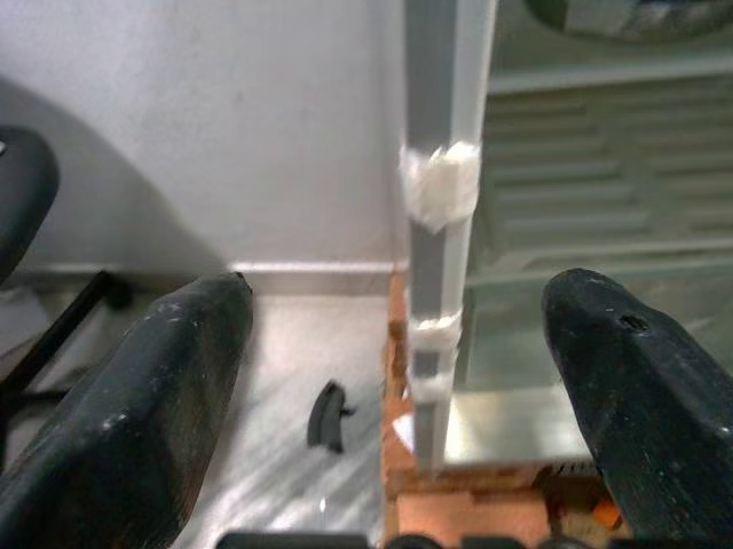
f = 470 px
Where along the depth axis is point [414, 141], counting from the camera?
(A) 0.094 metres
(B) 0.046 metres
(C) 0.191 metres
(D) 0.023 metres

C

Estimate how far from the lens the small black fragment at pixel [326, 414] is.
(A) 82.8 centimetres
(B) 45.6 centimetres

A

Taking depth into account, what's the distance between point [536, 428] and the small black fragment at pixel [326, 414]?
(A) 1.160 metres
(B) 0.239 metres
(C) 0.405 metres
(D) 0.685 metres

C

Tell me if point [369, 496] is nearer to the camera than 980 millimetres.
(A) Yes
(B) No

A

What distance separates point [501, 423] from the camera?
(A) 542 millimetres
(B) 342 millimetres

A

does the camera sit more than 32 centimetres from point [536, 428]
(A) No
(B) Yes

B

